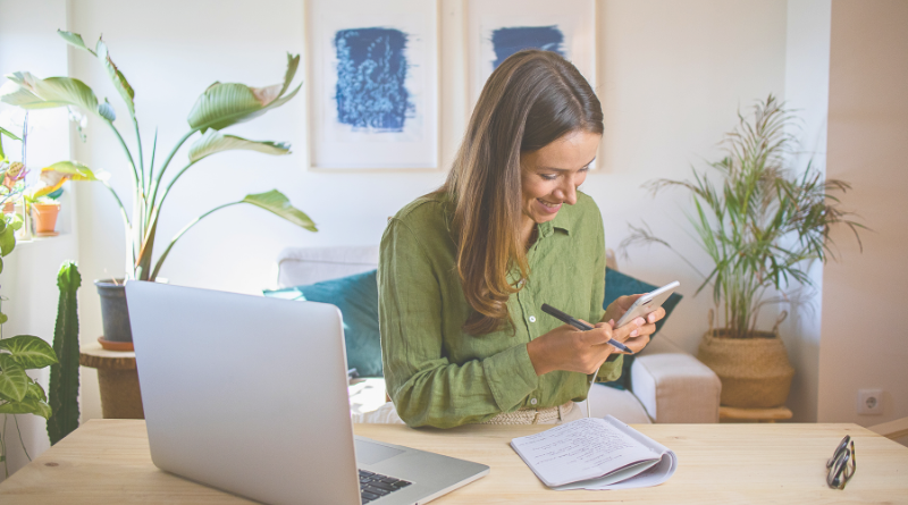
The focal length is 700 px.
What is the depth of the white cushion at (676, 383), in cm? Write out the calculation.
Endpoints: (631, 383), (721, 383)
Real size ≈ 30.1 cm
Apparent size = 721 - 631 = 90 px
Distance from the camera = focal length × real size / apparent size = 700 × 30.1 / 90 = 234.1 cm
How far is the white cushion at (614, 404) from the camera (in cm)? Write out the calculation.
Endpoints: (576, 403), (647, 414)
Real size ≈ 24.3 cm
Apparent size = √((647 - 576)² + (414 - 403)²) = 72 px
Distance from the camera = focal length × real size / apparent size = 700 × 24.3 / 72 = 236.2 cm
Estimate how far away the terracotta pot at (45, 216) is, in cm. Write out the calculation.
Endpoints: (45, 202), (45, 235)
Real size ≈ 12.5 cm
Apparent size = 235 - 202 = 33 px
Distance from the camera = focal length × real size / apparent size = 700 × 12.5 / 33 = 265.2 cm
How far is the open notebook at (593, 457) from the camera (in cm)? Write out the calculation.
Endpoints: (523, 460), (669, 448)
Real size ≈ 21.4 cm
Apparent size = √((669 - 523)² + (460 - 448)²) = 146 px
Distance from the camera = focal length × real size / apparent size = 700 × 21.4 / 146 = 102.6 cm
